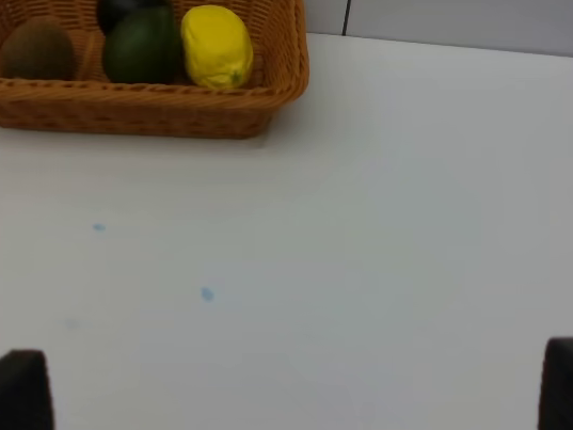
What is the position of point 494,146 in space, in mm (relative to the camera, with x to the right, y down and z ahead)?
(188, -62, 589)

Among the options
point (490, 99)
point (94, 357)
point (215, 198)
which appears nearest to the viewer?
point (94, 357)

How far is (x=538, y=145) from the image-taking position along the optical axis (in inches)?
23.38

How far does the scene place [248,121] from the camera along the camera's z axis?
538mm

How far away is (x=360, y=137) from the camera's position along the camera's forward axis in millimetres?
584

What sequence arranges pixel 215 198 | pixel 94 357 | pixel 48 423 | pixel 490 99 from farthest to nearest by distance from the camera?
pixel 490 99 > pixel 215 198 > pixel 94 357 > pixel 48 423

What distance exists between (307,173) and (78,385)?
0.824 ft

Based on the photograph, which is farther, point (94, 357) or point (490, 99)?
point (490, 99)

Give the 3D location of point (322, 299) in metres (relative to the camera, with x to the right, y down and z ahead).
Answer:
(0.026, 0.060, 0.457)

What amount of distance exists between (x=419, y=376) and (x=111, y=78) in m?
0.336

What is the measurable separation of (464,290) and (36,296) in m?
0.302

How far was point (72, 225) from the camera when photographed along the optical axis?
48.4 cm

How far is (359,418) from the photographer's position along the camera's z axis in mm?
398

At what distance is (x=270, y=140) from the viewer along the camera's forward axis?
0.570 metres

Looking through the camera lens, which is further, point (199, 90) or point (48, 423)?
point (199, 90)

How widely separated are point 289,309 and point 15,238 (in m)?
0.208

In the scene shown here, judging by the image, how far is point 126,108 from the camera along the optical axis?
0.512 meters

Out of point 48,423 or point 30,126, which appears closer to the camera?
point 48,423

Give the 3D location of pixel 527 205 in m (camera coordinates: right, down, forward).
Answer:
(0.199, -0.008, 0.539)

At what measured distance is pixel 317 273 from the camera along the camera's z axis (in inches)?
18.58

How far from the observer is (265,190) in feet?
1.729

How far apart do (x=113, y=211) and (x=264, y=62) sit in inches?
9.03

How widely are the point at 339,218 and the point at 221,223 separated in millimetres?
94
